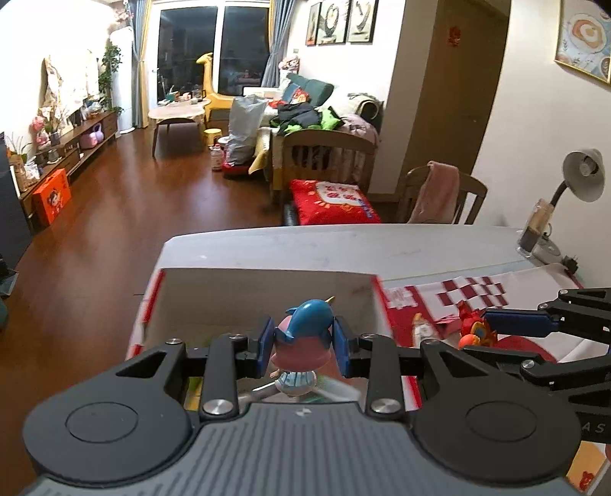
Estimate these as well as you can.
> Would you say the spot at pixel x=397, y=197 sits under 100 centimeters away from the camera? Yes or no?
No
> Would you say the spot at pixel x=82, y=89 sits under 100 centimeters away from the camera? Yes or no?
No
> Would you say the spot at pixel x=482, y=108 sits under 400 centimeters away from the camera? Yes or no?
Yes
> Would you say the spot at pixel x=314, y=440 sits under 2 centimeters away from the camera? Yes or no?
No
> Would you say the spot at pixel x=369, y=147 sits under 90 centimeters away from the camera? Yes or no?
No
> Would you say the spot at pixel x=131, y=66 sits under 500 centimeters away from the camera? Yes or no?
Yes
